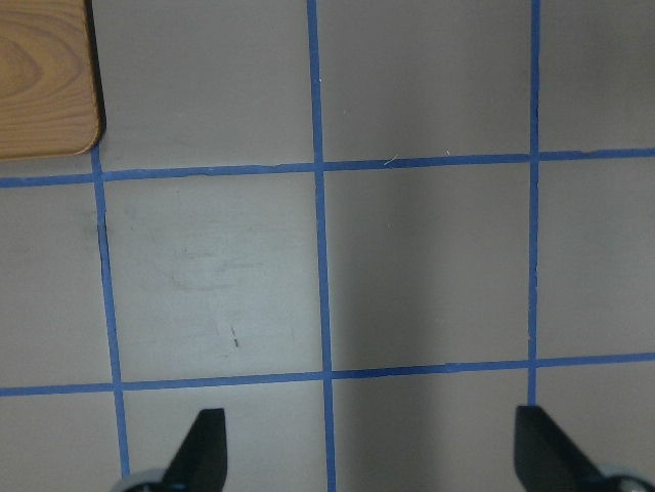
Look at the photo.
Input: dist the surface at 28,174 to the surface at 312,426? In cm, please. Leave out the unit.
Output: 42.5
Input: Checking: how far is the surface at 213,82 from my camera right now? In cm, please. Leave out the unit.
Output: 50.8
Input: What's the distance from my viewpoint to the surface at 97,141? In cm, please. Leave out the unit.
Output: 51.0
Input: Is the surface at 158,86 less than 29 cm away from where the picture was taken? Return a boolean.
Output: false
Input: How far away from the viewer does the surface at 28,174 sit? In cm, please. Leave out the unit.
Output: 51.2
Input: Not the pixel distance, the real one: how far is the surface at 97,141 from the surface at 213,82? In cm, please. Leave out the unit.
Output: 14.1
